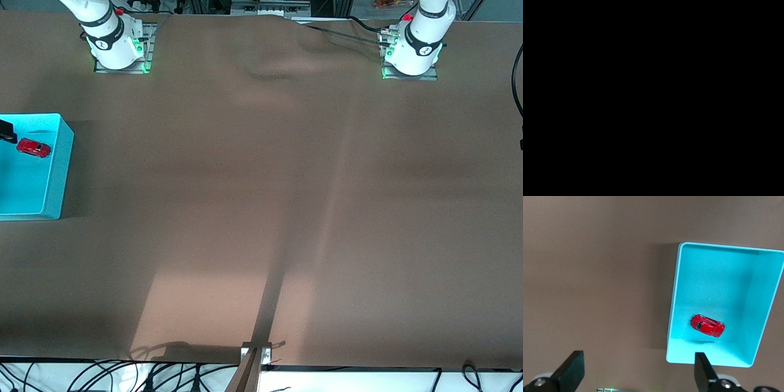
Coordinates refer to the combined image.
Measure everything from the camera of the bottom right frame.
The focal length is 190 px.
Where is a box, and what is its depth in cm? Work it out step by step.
Position in the image: (767, 311)
Opposite edges: (720, 366), (732, 246)
Size in pixels = √((732 − 720)² + (366 − 246)²) = 121 px
Real size ≈ 32.5 cm
Distance from the camera = focal length × real size ÷ size in pixels = 190 × 32.5 ÷ 121 = 51.0 cm
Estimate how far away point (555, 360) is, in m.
0.609
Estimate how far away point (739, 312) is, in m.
0.558
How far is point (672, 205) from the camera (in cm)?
46.3
